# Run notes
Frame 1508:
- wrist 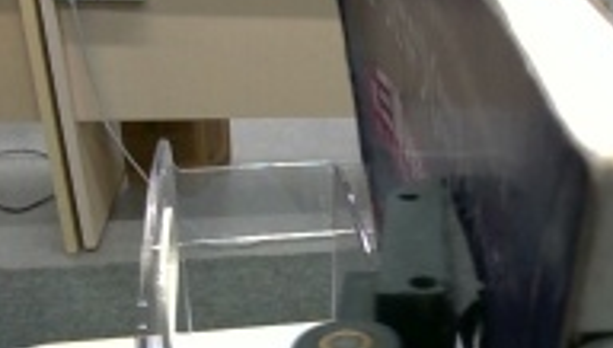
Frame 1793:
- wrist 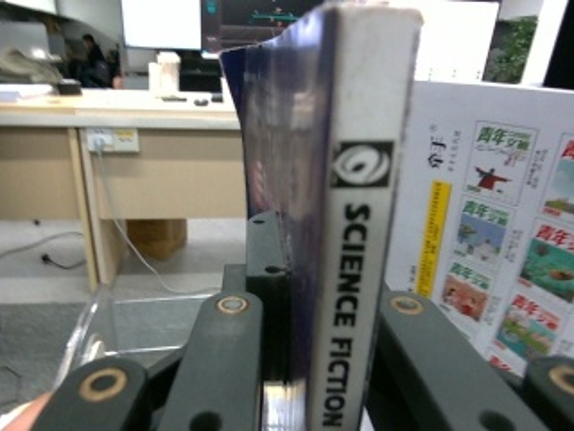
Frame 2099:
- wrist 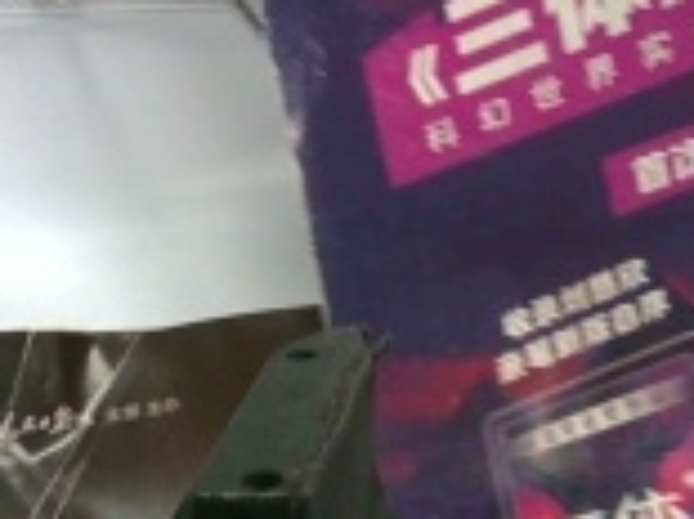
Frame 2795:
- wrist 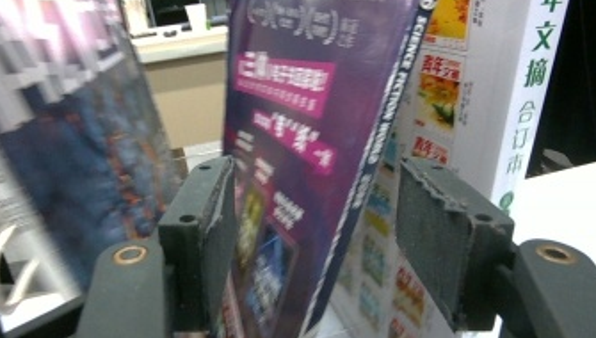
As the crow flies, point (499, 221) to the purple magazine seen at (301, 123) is 0.08 m.
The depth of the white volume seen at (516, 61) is 0.12 m.
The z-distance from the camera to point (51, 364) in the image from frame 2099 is 0.19 m.
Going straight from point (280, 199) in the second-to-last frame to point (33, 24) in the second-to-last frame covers 0.08 m.
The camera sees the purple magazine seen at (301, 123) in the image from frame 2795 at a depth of 0.14 m.
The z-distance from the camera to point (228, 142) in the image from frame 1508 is 2.12 m.
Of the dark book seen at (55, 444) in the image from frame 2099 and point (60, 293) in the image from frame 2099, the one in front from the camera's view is the dark book seen at (55, 444) in the image from frame 2099.
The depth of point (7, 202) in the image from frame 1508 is 1.94 m.
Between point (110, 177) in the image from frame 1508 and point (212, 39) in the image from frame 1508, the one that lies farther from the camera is point (110, 177) in the image from frame 1508.
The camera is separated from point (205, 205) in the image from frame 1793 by 1.47 m.
